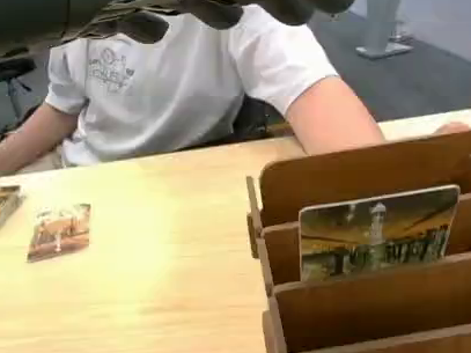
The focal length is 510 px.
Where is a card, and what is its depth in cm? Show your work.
Location: (367, 234)
Endpoints: (301, 245), (452, 221)
Span in pixels = sqrt((452 - 301)^2 + (245 - 221)^2) = 153 px
Physical span ≈ 5.1 cm
Distance = focal length * physical span / span in pixels = 510 * 5.1 / 153 = 17.0 cm
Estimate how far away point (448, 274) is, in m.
0.179
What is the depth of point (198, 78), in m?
0.651
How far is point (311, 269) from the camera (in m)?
0.179
